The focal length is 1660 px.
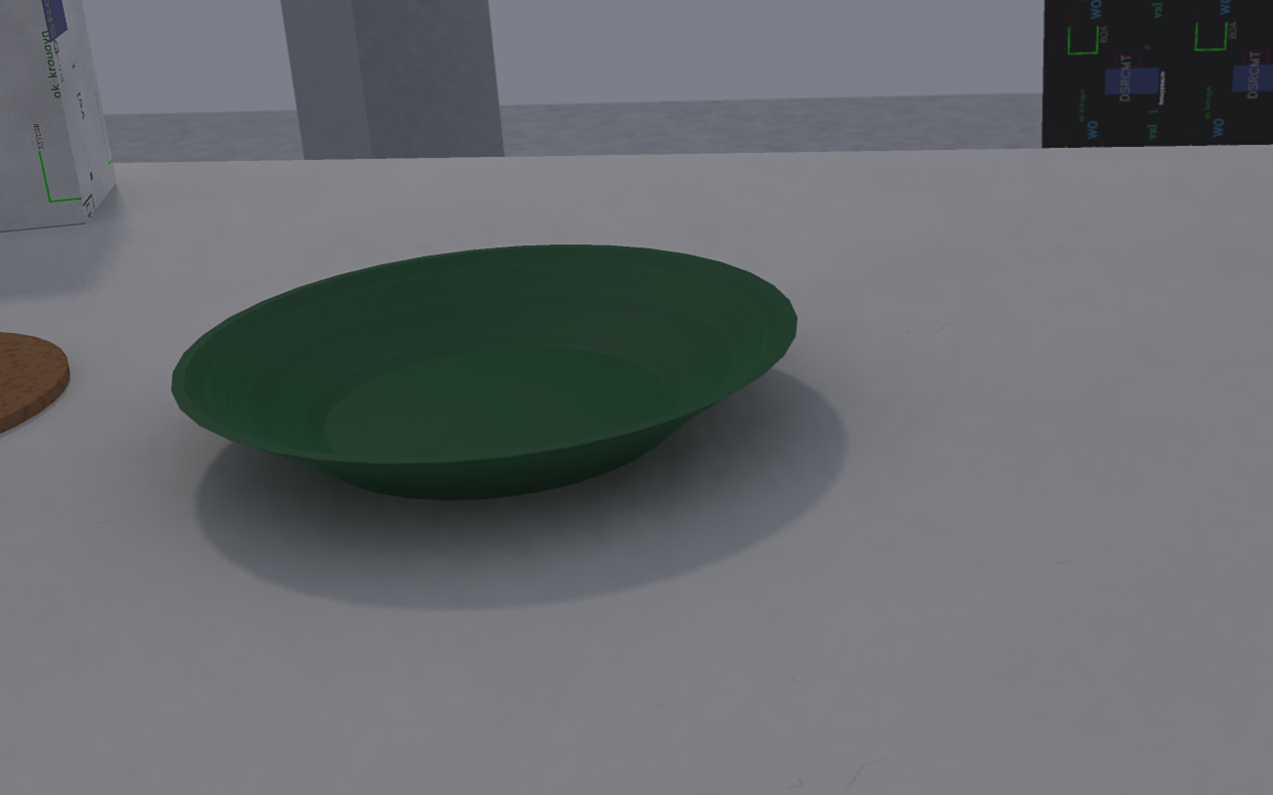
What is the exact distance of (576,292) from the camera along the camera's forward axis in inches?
18.65

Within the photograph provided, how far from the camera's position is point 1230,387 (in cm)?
41.2

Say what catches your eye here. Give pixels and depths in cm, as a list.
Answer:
- plate (485, 366): 45.2 cm

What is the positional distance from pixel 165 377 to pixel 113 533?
10.3 centimetres

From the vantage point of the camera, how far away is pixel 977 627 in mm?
313

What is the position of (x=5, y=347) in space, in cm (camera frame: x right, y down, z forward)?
(-18.9, -1.5, 49.8)

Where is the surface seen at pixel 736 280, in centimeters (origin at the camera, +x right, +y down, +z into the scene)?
(2.7, -3.1, 44.7)

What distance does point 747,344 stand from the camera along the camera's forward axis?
41.7 cm

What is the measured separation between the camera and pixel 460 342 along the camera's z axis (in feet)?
1.529

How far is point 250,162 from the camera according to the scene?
721 mm

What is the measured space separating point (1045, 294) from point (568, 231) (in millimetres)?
177

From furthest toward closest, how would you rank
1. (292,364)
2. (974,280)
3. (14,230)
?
(14,230)
(974,280)
(292,364)

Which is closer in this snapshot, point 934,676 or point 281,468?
point 934,676

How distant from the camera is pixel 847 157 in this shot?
653 mm

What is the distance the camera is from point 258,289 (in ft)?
1.795

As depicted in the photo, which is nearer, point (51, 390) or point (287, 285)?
point (51, 390)

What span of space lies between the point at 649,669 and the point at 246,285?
291 millimetres

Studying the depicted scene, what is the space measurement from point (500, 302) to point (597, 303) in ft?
0.093
